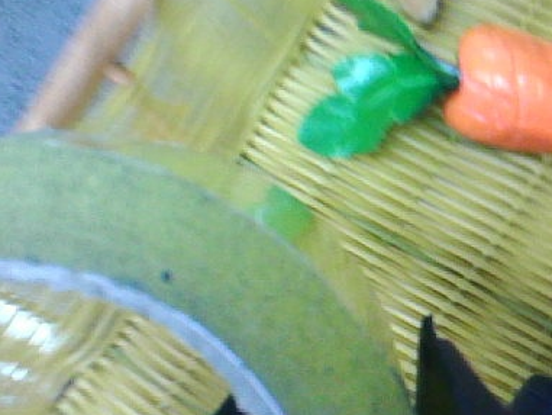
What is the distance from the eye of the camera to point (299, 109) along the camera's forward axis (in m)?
0.28

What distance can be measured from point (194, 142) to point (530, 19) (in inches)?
5.52

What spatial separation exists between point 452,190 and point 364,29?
0.239 ft

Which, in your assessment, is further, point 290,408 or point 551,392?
point 551,392

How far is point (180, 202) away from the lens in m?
0.08

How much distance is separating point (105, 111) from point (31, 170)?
0.16 metres

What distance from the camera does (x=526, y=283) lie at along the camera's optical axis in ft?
0.88

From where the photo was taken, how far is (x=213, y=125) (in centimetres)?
27.2

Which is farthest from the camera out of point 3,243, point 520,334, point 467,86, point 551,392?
point 520,334

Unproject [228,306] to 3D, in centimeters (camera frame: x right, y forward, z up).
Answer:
(-0.5, 8.3, -1.1)

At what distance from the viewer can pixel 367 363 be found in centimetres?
8.6

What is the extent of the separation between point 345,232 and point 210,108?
7.0 cm

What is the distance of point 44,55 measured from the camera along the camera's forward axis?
11.79 inches

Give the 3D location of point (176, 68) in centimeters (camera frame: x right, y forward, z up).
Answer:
(-3.5, 25.4, 4.8)

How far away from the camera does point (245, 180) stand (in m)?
0.10

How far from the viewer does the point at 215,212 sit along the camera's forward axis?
8.3cm

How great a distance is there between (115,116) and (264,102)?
0.06 m

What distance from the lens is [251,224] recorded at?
0.08 m

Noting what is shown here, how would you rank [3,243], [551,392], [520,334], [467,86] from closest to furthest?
[3,243] < [551,392] < [467,86] < [520,334]

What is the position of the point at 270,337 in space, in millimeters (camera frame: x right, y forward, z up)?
(-1, 84, -15)

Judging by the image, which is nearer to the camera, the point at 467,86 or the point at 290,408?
the point at 290,408

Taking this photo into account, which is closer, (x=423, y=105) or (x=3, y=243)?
(x=3, y=243)
